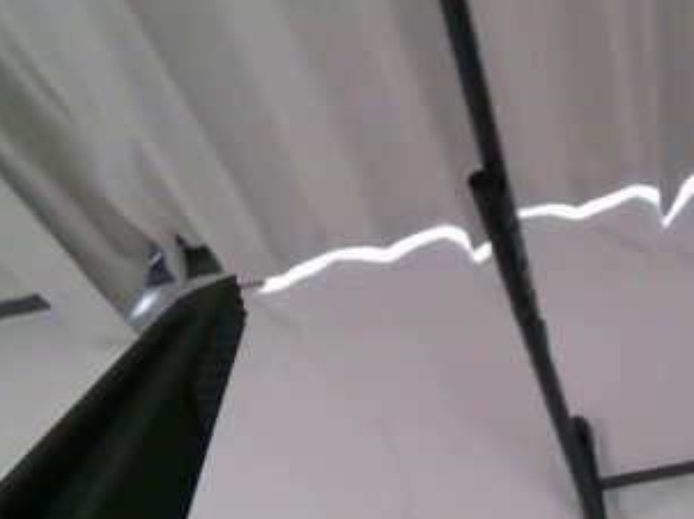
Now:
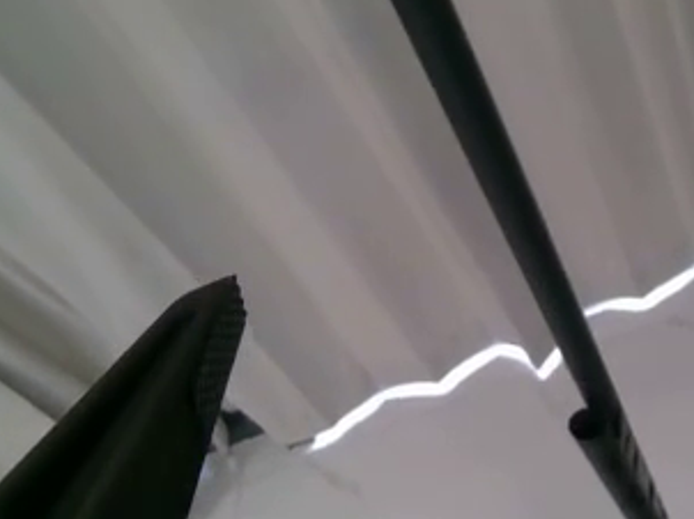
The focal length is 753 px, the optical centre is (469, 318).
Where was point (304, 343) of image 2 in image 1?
[272, 187]
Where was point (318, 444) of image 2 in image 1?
[268, 288]
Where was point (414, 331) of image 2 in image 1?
[373, 202]
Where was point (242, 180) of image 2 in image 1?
[246, 17]
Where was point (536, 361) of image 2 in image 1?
[474, 246]
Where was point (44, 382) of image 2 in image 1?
[26, 172]
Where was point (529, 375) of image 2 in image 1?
[466, 256]
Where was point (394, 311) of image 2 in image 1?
[358, 173]
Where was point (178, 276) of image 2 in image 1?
[171, 96]
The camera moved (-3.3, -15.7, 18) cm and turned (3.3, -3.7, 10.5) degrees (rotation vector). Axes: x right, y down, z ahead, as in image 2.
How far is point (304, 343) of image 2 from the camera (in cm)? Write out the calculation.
Same point in image 1: (272, 187)
Lens distortion: small
Without the rotation = (272, 187) rotated by (-3.3, 3.7, -10.5) degrees = (308, 265)
Disparity in y = 265 − 343 = -78 px
Pixels from centre = 265 − 318 = -53 px
Depth = (focal length × move down − pixels from centre × move ahead) ÷ disparity = (753 × (-15.7) − (-53) × 18) ÷ (-78) = (-11822.1 − (-954)) ÷ (-78) = -10868.1 ÷ (-78) = 139.3 cm
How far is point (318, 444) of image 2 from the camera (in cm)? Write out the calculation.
Same point in image 1: (268, 288)
Lens distortion: small
Without the rotation = (268, 288) rotated by (-3.3, 3.7, -10.5) degrees = (321, 363)
Disparity in y = 363 − 444 = -81 px
Pixels from centre = 363 − 318 = 45 px
Depth = (focal length × move down − pixels from centre × move ahead) ÷ disparity = (753 × (-15.7) − 45 × 18) ÷ (-81) = (-11822.1 − 810) ÷ (-81) = -12632.1 ÷ (-81) = 156.0 cm
